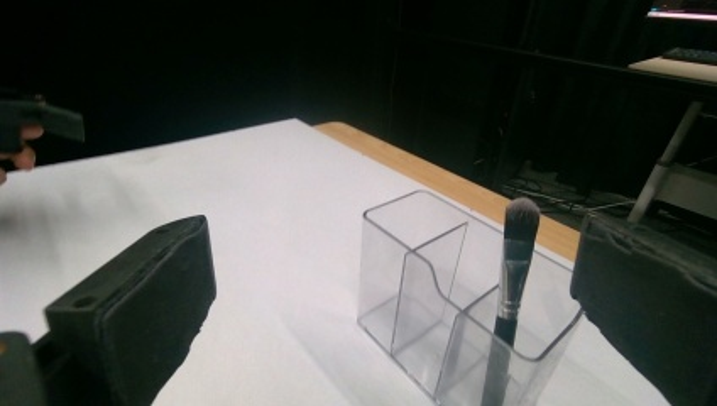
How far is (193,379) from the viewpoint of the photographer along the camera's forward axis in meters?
0.243

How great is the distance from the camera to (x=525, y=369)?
17.2 cm

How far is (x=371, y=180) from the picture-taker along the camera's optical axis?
0.504 m

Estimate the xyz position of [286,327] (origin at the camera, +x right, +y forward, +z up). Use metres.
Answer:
(-0.055, 0.285, -0.096)

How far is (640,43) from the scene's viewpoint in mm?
1525

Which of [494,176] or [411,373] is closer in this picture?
[411,373]

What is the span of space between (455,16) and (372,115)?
1.733ft

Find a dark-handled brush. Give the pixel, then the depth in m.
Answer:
[511, 279], 0.212 m

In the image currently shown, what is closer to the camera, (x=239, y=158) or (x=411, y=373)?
(x=411, y=373)

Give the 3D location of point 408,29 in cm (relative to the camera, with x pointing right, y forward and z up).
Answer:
(19.0, 135.5, 64.7)

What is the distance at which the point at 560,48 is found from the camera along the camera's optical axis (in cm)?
170.8

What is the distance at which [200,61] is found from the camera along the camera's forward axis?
93.8 cm

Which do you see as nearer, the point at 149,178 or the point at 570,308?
the point at 570,308

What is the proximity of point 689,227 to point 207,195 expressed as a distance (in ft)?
6.996

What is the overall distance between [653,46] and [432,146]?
0.974 m

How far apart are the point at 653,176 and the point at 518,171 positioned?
0.761 m

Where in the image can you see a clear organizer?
(438, 296)

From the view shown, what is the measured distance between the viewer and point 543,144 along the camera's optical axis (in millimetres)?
2002

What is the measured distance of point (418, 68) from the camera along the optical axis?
1.500m
